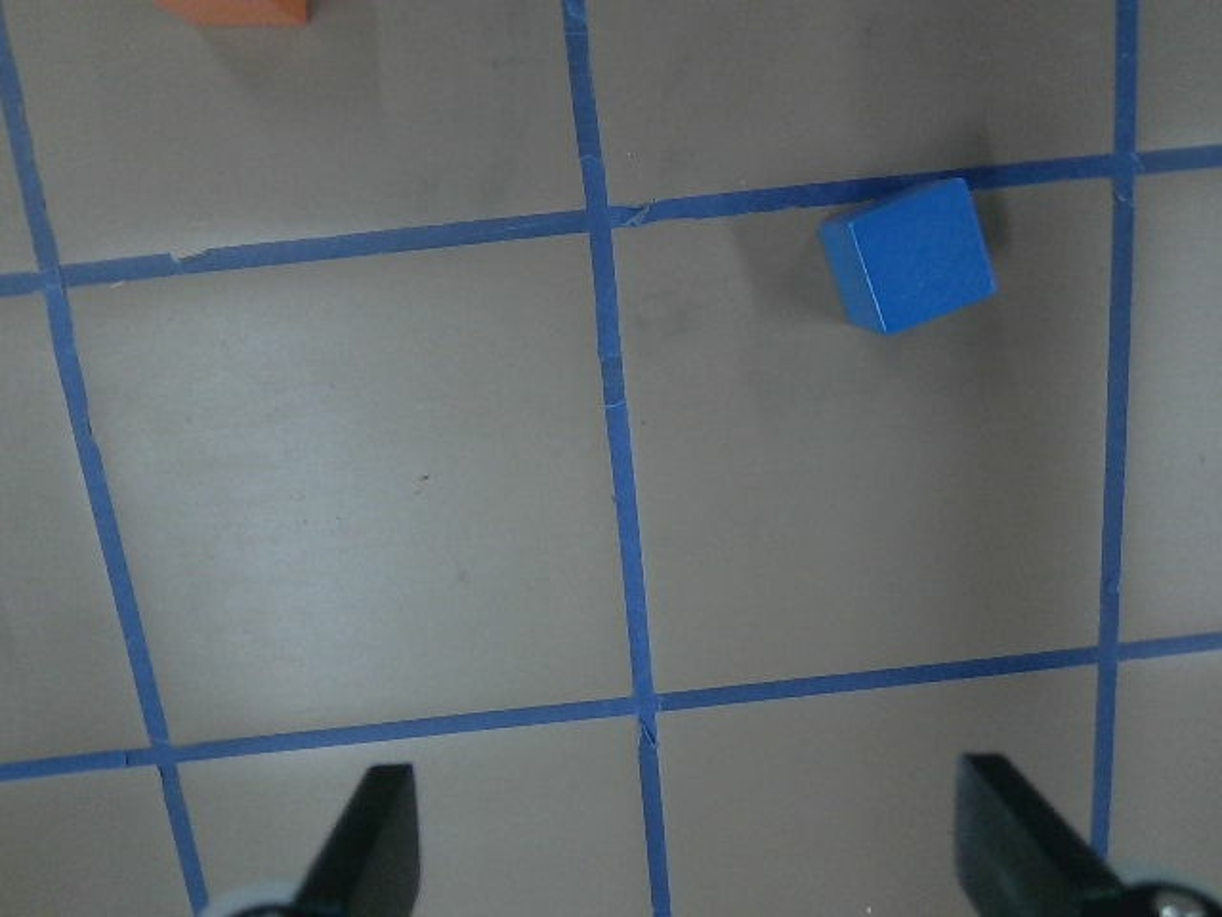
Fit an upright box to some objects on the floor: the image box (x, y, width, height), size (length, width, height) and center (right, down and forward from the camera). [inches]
- blue cube: [819, 178, 178, 156]; [2.1, 2.0, 2.0]; [4.8, -3.4, 14.8] in

